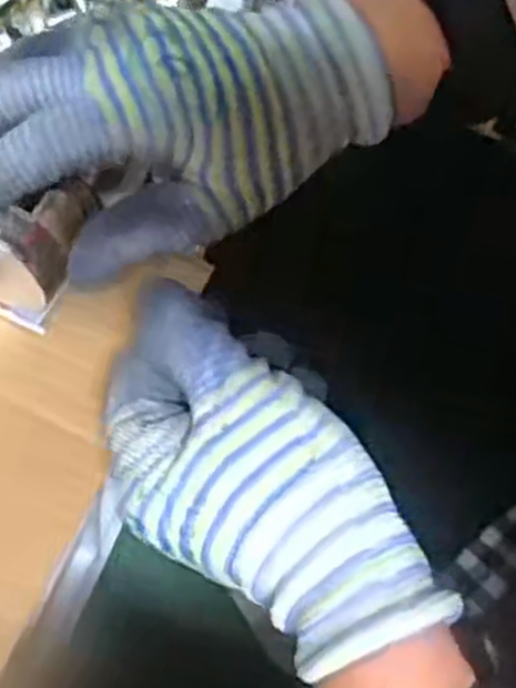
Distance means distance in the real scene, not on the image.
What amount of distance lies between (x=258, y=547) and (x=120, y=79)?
0.491 feet

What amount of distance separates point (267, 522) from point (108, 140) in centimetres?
12.6

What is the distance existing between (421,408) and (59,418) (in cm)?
18.3

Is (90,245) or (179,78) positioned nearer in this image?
(179,78)

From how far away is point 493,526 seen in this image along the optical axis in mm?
426

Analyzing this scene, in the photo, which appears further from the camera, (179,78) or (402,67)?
(402,67)

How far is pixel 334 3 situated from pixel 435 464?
8.78 inches

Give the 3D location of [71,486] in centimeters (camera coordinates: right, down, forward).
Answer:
(-6.6, 5.0, 31.2)

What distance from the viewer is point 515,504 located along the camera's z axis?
42.3 centimetres

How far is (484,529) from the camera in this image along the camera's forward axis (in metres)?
0.427

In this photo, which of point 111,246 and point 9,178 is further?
point 111,246

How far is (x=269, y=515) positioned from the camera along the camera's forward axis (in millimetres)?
267

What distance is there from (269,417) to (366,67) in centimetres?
13.0

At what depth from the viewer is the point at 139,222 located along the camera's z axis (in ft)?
0.990

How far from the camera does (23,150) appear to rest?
0.268 meters

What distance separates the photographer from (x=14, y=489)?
1.015 ft

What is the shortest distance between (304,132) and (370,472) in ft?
0.373

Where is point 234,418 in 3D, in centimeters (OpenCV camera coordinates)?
(-0.8, 2.2, 27.1)

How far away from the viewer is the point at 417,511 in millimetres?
435

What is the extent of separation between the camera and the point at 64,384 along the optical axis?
331mm

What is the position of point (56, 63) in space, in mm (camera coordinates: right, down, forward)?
(-66, -92, 280)
